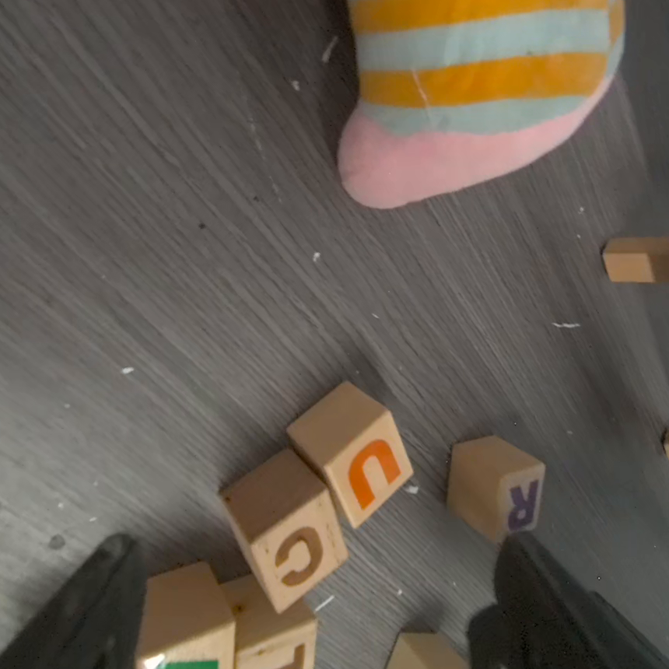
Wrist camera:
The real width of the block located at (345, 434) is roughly 3.0 cm.
